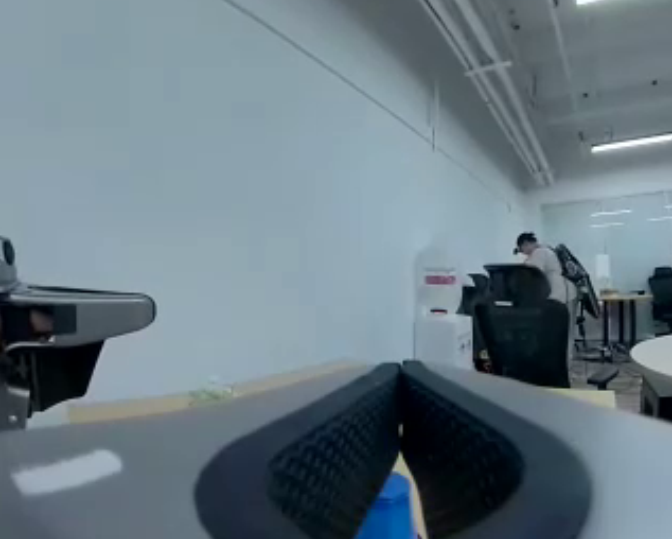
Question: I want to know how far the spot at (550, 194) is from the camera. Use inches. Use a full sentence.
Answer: The camera is separated from the spot at (550, 194) by 181.4 in.

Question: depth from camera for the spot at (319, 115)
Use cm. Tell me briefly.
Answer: The spot at (319, 115) sits 141.6 cm from the camera.

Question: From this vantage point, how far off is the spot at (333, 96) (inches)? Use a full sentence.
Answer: The distance from the camera to the spot at (333, 96) is 58.4 in.

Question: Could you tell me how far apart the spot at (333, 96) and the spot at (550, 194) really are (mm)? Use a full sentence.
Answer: The segment joining the spot at (333, 96) and the spot at (550, 194) has a length of 4849 mm.

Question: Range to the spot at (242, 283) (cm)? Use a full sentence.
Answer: Measured from the camera, the spot at (242, 283) is 116.3 cm away.

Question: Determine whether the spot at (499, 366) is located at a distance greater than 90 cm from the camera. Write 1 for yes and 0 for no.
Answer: 1

